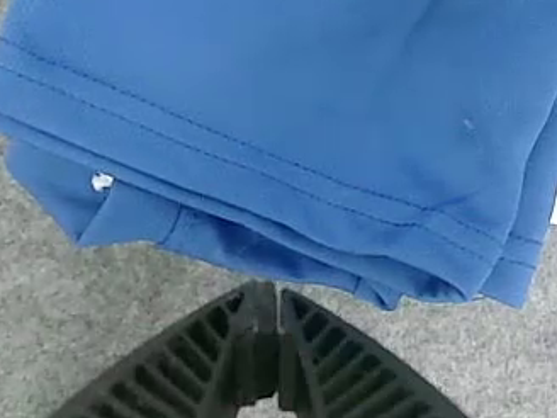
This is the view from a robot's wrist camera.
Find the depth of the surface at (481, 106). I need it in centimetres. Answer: approx. 20.1 centimetres
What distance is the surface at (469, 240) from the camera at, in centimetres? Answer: approx. 19.2 centimetres
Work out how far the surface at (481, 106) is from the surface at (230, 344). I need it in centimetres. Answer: approx. 11.3 centimetres
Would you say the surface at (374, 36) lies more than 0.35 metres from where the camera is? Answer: no
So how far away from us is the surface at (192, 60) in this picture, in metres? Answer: approx. 0.200 metres
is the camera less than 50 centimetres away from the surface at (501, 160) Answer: yes
